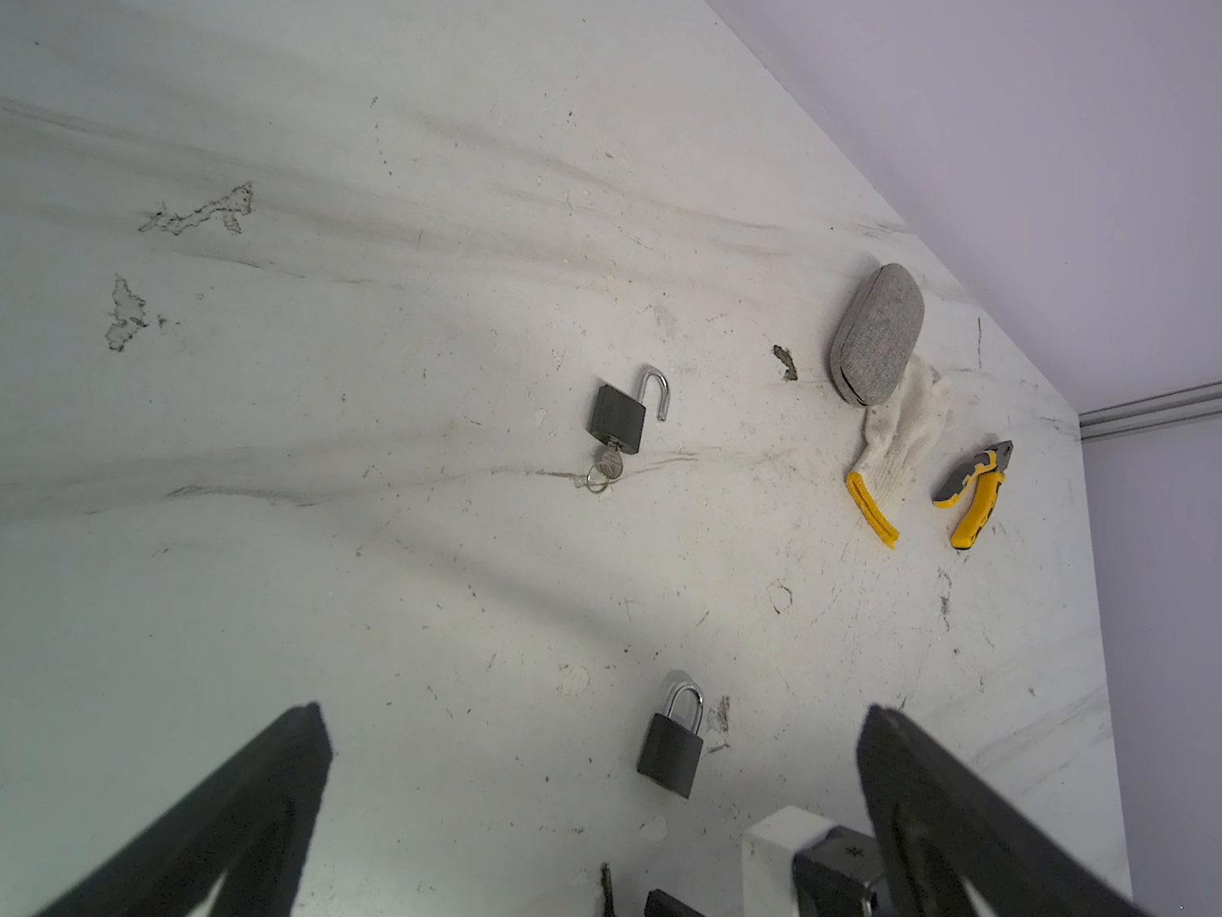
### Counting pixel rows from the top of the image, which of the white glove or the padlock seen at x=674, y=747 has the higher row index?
the padlock

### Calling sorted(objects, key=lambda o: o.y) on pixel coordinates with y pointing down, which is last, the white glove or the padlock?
the padlock

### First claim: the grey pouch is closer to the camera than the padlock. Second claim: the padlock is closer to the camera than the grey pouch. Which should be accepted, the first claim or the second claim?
the second claim

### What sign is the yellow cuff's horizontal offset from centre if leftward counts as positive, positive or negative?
negative

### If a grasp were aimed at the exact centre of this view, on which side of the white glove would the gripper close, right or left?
left

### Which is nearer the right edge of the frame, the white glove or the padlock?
the white glove

